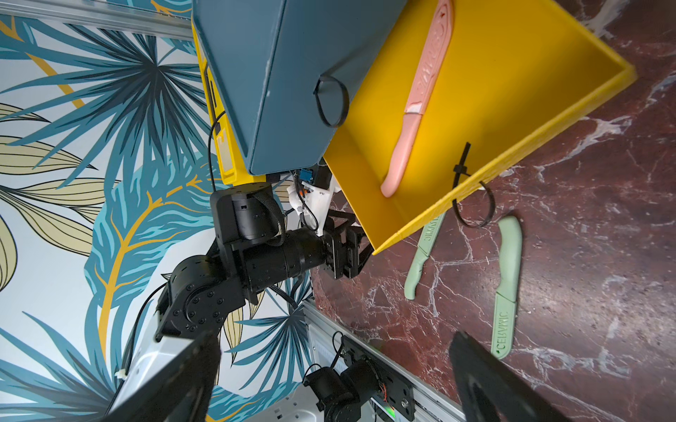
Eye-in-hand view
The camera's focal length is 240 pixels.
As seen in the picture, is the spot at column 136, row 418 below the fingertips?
Yes
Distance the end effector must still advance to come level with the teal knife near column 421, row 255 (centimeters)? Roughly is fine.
22 centimeters
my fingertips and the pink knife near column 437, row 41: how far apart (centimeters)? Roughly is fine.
22 centimeters
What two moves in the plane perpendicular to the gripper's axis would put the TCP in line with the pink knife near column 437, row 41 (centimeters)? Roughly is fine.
Right: 8 centimeters, then up: 11 centimeters
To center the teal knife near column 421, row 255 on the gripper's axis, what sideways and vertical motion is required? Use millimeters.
Right: 127 millimeters, then down: 124 millimeters
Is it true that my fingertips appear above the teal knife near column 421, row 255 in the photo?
No
